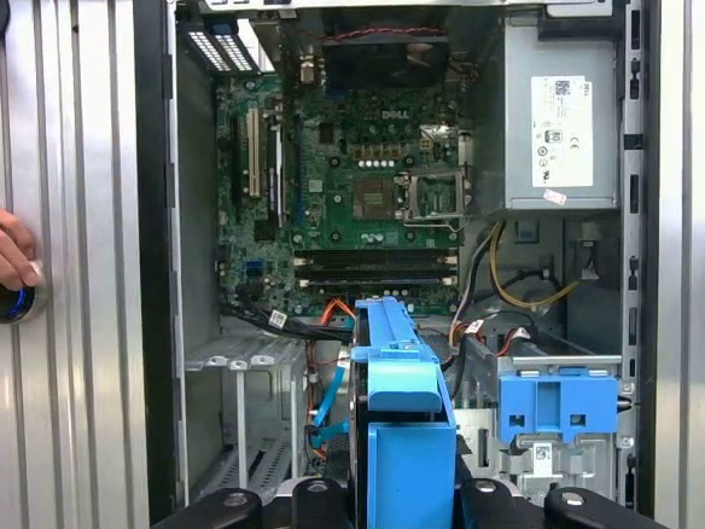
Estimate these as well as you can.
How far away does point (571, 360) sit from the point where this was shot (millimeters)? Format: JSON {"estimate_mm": 330}
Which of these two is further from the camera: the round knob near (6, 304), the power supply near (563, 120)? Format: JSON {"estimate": "round knob"}
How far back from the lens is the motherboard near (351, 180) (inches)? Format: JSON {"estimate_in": 19.0}
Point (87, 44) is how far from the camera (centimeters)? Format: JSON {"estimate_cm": 51.2}
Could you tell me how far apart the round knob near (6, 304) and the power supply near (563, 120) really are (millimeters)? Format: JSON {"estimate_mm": 536}
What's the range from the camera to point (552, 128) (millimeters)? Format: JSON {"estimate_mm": 336}
